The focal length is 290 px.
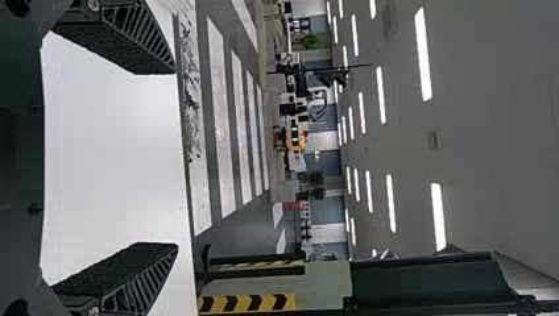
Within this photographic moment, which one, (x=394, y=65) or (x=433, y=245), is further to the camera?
(x=394, y=65)

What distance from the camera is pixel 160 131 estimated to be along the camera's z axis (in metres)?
0.517

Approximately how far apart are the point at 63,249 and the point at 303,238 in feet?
42.923

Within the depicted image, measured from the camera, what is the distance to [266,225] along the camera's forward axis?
575.0 centimetres

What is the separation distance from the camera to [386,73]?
581.3 centimetres

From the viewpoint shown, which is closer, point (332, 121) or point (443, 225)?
point (443, 225)

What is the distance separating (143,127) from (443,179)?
3.975 meters

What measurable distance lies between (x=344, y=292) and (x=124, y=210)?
2.166 m

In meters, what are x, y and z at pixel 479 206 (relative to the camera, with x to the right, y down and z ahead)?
(2.011, 0.510, 2.926)

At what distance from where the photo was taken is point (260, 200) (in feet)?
17.133

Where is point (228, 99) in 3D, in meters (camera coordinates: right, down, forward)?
(-0.716, -0.745, 3.710)

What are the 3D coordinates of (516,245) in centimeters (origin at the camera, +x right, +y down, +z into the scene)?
(198.6, 76.2, 242.8)

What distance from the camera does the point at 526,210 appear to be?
89.96 inches

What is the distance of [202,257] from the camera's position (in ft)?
8.146

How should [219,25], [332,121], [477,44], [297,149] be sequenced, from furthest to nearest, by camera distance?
[332,121] > [297,149] > [219,25] > [477,44]

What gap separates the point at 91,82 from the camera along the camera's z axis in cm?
36.1

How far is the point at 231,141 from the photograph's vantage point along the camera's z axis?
368.4 centimetres

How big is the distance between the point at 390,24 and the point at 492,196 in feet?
12.618

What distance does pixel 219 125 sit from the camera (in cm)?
324.4

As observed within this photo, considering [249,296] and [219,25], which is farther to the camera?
[219,25]

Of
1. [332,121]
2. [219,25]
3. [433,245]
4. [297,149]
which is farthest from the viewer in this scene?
[332,121]

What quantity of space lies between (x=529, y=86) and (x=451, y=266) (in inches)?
66.18

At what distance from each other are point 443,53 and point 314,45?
993.1 centimetres
